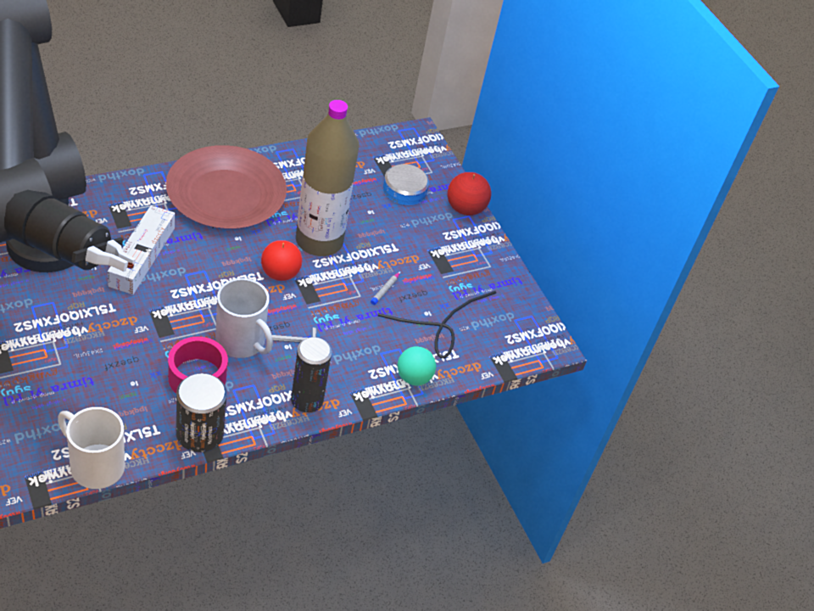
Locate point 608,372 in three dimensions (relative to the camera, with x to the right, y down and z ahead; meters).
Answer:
(0.379, 0.125, 2.262)

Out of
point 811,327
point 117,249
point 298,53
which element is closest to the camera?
point 117,249

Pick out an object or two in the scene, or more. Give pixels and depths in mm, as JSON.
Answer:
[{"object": "plate", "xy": [225, 187], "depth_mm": 2236}, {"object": "hex key", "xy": [294, 339], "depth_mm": 2017}]

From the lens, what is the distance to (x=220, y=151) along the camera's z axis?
7.466 feet

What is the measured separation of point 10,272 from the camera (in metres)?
2.028

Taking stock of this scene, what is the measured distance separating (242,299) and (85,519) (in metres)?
0.875

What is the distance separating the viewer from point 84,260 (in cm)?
166.1

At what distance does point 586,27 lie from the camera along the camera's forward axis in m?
2.083

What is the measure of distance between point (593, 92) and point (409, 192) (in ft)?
1.279

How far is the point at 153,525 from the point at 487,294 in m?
0.970

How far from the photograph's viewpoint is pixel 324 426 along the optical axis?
191.9 centimetres

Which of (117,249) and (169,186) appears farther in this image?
(169,186)

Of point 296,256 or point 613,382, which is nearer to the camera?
point 296,256

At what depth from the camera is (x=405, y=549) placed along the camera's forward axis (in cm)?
267.1

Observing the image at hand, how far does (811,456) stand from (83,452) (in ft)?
6.508

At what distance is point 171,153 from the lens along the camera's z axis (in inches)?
133.58

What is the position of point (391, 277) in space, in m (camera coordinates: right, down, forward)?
(-0.028, -0.049, 2.141)

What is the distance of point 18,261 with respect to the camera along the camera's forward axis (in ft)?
6.660
